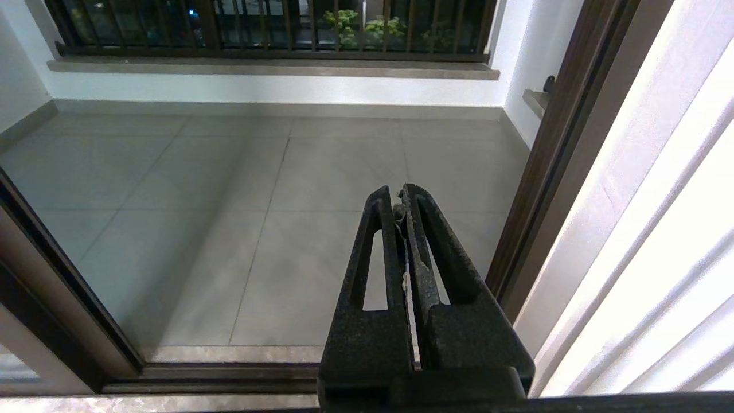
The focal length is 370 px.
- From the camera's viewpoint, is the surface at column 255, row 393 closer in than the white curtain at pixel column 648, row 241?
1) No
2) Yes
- 1
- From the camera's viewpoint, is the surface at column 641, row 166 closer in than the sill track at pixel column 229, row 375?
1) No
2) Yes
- 2
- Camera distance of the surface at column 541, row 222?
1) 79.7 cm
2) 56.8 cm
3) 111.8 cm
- 2
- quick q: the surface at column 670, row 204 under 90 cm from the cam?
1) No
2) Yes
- 2
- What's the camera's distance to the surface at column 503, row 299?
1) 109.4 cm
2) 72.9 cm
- 2
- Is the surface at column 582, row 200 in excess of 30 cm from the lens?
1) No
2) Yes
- 2
